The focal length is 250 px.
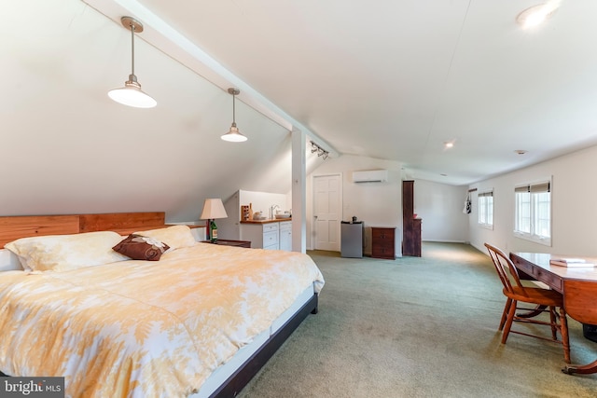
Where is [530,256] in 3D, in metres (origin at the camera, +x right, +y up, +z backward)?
(2.47, -0.62, -2.62)

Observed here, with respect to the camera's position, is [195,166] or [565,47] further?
[195,166]

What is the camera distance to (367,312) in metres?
2.95

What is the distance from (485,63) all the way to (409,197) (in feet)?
15.8

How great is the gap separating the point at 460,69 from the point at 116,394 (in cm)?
270

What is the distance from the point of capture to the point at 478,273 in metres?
4.54

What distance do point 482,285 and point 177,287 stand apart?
4402 mm

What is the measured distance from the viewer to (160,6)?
1.54 m

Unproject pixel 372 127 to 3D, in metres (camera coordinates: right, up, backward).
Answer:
(1.06, 1.02, -3.49)

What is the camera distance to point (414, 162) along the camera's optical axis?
5773 mm

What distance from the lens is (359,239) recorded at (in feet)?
19.3

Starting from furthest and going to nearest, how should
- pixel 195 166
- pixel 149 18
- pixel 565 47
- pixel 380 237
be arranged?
pixel 380 237
pixel 195 166
pixel 149 18
pixel 565 47

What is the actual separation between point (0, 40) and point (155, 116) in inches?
41.7

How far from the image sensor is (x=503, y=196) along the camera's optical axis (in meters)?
5.43

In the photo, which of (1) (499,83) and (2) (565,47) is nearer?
(2) (565,47)

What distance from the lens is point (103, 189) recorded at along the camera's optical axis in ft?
9.23

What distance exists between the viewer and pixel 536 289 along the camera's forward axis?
2.40m

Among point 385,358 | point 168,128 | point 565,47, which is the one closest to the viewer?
point 565,47

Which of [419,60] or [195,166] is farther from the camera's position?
[195,166]

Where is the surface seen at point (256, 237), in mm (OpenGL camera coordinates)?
(-849, -765, -4906)

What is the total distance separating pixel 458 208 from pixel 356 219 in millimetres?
4397

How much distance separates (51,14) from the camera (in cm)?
144

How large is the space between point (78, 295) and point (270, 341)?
4.44 feet
